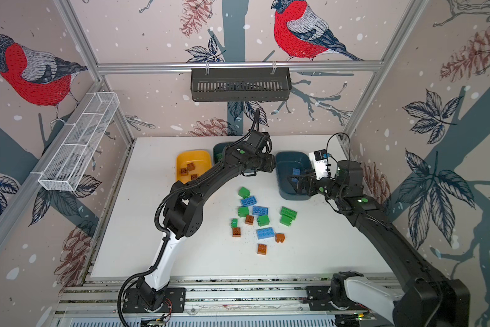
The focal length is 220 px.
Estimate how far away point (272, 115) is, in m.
1.199
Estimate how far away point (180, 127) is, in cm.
125.1
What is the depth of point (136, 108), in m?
1.150
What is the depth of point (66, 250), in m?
0.788
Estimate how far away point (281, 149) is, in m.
1.190
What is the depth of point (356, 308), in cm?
72.4
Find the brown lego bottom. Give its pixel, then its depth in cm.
(262, 249), 83.9 cm
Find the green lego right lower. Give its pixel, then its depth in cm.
(284, 219), 93.2 cm
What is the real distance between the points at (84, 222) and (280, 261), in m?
0.781
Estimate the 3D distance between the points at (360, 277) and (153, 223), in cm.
60.0
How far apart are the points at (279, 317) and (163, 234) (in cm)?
46.9
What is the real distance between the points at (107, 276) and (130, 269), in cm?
15.2
